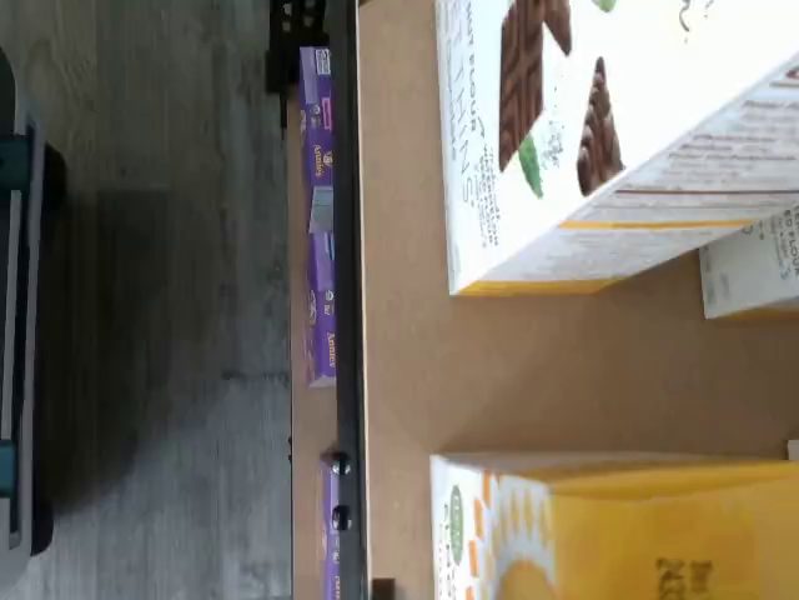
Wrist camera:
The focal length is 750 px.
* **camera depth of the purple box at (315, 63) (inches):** 28.7
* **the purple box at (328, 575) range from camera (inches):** 26.7
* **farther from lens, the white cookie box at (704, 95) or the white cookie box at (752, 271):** white cookie box at (752, 271)
